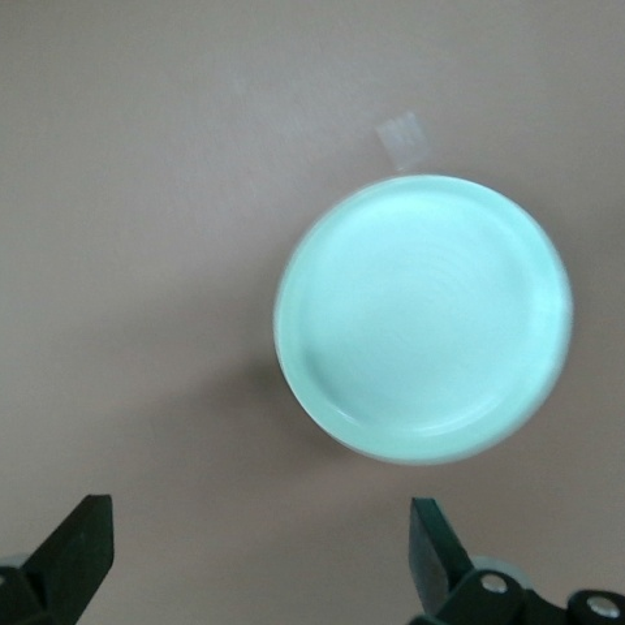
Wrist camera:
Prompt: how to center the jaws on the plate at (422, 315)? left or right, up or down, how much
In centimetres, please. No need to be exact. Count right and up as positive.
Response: 9, 5

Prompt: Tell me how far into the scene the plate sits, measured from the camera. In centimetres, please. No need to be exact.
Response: 33

